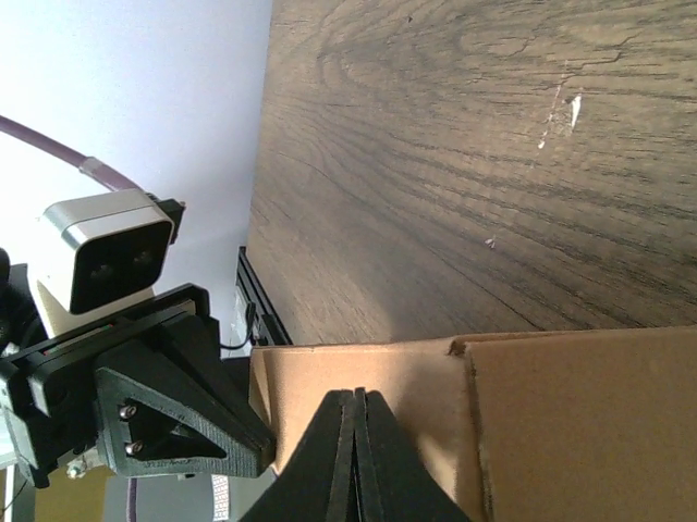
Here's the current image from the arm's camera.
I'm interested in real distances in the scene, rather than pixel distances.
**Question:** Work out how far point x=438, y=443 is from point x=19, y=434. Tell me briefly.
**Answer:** A string stretched from point x=438, y=443 to point x=19, y=434 would measure 0.182m.

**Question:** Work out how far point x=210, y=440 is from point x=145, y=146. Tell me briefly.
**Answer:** A string stretched from point x=210, y=440 to point x=145, y=146 would measure 0.526m.

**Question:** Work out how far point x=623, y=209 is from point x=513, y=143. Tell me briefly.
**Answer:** A string stretched from point x=623, y=209 to point x=513, y=143 would measure 0.059m.

